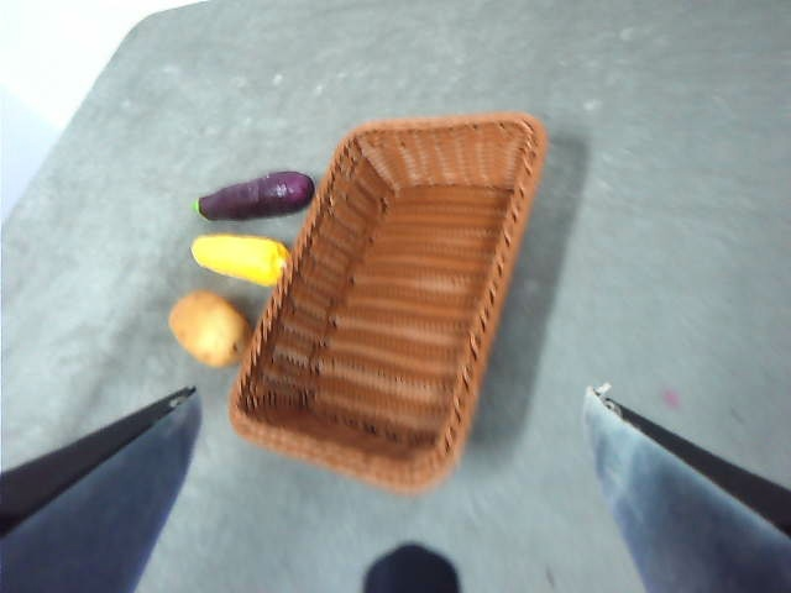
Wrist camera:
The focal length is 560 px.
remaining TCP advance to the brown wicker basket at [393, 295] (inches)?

Approx. 13.4 in

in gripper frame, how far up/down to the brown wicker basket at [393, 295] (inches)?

Down by 4.0 in

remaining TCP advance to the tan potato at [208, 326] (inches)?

Approx. 13.4 in

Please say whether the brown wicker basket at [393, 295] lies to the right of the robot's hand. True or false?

False

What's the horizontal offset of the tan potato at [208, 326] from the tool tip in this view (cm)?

Left by 17.2 cm

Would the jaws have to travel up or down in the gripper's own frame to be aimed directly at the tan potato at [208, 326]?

Down

